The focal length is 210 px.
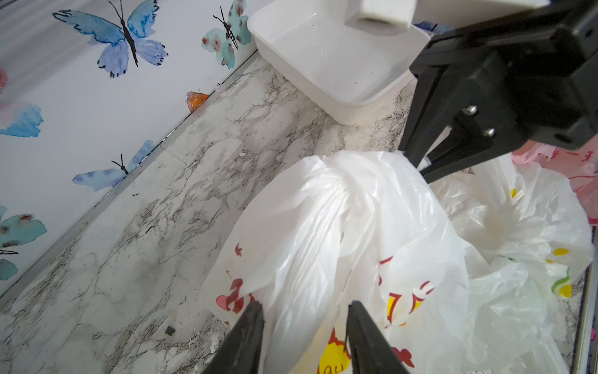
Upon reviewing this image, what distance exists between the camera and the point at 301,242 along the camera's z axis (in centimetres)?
9.9

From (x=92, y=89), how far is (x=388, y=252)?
18.43 inches

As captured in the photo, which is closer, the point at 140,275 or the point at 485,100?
the point at 485,100

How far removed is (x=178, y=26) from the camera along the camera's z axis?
38.8cm

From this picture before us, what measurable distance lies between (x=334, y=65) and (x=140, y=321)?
57.9 cm

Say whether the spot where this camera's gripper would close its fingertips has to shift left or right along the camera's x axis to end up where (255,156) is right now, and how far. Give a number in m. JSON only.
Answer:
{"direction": "left", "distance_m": 0.089}

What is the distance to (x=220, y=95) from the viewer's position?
479 mm

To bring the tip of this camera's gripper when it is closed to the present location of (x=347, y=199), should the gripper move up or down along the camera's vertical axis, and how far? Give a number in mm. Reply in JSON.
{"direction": "up", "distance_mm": 46}

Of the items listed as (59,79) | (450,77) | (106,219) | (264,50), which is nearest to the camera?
(450,77)

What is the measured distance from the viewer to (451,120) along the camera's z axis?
12.6 cm

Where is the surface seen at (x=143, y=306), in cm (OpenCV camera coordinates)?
(-23.9, 16.4, 31.5)

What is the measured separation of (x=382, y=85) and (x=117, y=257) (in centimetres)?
58.7

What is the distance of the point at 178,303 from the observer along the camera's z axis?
0.315 m

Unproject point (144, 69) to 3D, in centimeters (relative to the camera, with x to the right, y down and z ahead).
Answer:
(-28.0, -20.2, 37.2)

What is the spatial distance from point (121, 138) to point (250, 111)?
0.799ft

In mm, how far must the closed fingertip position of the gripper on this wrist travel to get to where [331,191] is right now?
55

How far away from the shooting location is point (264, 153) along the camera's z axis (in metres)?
0.410

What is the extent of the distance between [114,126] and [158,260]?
9.38 inches

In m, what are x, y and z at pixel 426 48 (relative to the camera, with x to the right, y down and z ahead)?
(0.094, -0.101, 0.159)

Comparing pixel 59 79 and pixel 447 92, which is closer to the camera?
pixel 447 92

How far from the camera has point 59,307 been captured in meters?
0.322

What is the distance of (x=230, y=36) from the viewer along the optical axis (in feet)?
1.576

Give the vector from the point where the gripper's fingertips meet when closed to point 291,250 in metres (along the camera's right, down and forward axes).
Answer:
(-0.005, -0.025, 0.002)

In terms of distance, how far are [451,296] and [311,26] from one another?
0.614m

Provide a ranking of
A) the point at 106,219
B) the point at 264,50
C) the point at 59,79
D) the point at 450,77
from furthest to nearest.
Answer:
the point at 264,50 → the point at 106,219 → the point at 59,79 → the point at 450,77

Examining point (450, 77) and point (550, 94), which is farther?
point (450, 77)

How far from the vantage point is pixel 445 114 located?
4.91 inches
